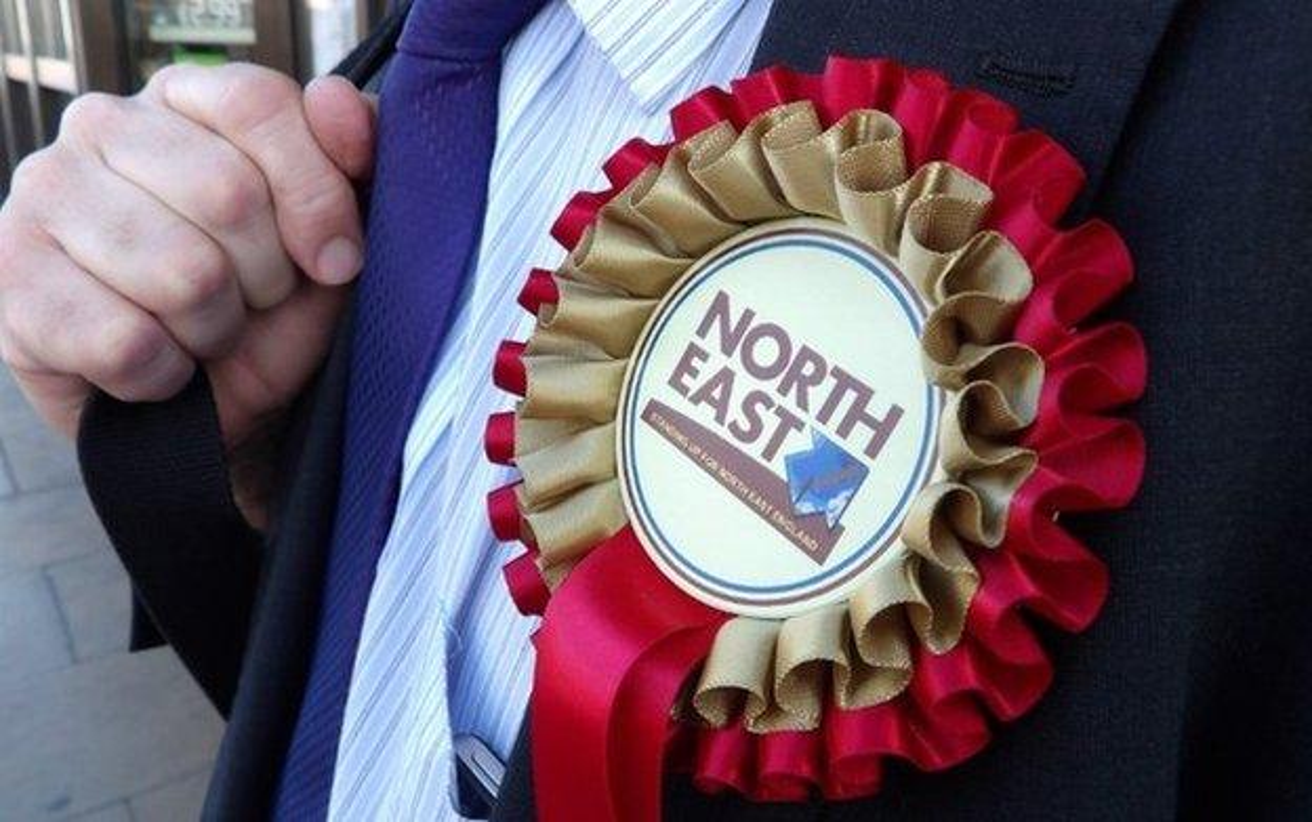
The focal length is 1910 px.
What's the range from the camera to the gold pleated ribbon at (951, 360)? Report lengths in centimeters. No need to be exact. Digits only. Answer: 27
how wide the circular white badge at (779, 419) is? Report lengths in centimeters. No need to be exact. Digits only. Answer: 6
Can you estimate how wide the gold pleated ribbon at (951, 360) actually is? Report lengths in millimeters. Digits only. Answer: 85
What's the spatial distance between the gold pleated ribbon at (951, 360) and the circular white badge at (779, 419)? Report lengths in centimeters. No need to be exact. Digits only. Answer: 3
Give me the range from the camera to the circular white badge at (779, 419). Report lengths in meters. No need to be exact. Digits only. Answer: 0.28
